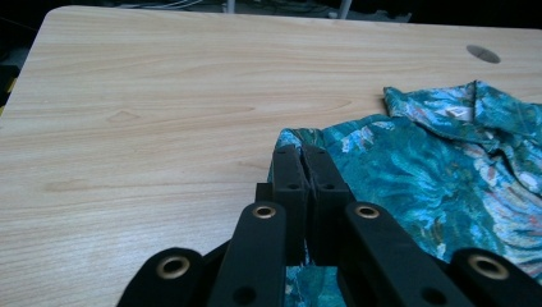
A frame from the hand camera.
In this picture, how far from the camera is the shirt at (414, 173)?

Depth: 21.7 cm.

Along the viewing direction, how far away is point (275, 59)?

That's 29.9 cm.

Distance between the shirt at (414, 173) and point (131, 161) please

Best guess: 21.0 cm.

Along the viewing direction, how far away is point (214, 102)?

I'd say 23.7 cm.

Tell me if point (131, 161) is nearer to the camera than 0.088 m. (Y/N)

N

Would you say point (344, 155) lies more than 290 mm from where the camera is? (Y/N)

N

